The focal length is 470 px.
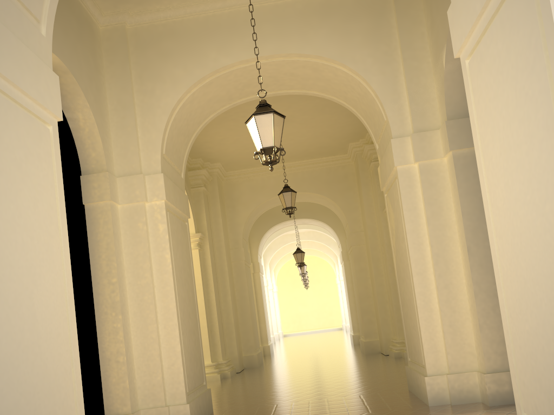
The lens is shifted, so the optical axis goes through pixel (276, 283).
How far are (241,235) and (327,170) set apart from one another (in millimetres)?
3599

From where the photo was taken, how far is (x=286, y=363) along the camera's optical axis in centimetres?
1572

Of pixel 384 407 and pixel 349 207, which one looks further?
pixel 349 207

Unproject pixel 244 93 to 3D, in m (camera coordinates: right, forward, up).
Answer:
(-0.58, 8.48, 3.40)

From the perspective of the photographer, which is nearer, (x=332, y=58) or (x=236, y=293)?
(x=332, y=58)

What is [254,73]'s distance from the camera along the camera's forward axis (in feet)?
25.9

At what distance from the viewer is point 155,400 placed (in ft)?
23.3

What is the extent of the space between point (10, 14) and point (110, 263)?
12.2ft

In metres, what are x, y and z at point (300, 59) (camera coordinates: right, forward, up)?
(0.38, 7.56, 3.57)

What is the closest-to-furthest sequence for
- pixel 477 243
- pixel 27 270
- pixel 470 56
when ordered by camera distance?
pixel 27 270 < pixel 470 56 < pixel 477 243

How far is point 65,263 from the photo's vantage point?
4122mm

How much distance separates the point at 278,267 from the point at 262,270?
1603 centimetres

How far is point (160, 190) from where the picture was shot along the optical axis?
7368mm

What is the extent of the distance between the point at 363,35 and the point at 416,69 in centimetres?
100

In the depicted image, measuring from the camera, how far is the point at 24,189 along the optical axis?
3.64m

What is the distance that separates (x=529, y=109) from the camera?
9.87 feet

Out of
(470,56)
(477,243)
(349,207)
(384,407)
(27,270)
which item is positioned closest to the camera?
(27,270)

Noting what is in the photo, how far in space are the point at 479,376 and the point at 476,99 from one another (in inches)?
164

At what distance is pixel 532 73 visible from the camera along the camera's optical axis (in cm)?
292

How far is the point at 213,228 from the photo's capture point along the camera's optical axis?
14982mm

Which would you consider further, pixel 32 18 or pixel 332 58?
pixel 332 58

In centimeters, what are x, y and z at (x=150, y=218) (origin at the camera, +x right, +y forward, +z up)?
(-198, 739, 101)

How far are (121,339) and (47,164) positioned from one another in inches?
134
